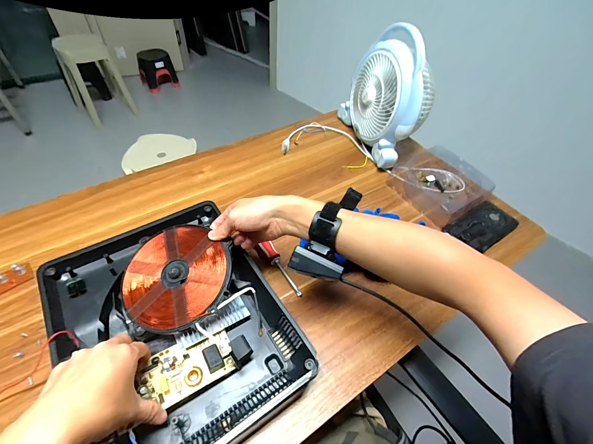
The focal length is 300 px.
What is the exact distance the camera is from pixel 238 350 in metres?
0.381

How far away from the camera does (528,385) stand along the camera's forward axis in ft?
0.767

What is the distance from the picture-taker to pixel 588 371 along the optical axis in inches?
8.53

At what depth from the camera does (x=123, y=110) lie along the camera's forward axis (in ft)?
7.475

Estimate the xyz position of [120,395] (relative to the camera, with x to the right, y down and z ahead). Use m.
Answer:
(-0.165, 0.164, 0.279)

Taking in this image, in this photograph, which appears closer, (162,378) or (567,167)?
(162,378)

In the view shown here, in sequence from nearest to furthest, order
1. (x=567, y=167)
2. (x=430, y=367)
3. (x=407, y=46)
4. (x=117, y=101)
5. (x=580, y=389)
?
(x=580, y=389)
(x=567, y=167)
(x=430, y=367)
(x=407, y=46)
(x=117, y=101)

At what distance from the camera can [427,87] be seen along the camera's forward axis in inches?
25.60

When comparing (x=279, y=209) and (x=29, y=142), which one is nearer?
(x=279, y=209)

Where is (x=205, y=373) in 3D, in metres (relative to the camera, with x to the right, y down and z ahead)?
(-0.114, 0.190, 0.371)

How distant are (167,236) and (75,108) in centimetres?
222.9

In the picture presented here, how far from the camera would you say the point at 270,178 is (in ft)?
2.200

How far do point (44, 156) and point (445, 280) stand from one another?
254.1 centimetres

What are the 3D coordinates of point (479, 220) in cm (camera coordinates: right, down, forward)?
(37.6, -0.3, 60.7)

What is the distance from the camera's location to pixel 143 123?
7.794ft

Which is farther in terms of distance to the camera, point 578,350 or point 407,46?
point 407,46

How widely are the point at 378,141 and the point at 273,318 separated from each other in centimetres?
48.3

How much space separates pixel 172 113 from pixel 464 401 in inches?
106.67

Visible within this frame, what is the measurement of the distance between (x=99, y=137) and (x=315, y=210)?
2422 millimetres

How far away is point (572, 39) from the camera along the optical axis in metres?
0.505

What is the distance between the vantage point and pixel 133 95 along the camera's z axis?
236.7cm

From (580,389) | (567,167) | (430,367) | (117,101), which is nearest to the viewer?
(580,389)

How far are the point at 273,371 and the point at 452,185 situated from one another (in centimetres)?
58.0
